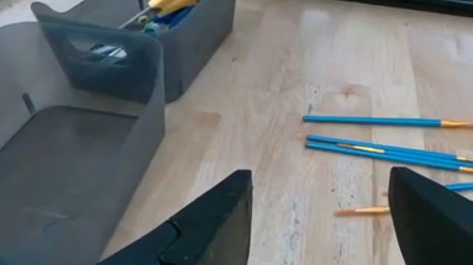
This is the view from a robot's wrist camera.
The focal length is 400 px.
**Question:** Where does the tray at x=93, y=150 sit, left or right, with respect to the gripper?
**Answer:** left

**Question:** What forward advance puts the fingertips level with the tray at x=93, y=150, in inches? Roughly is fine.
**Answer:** 8

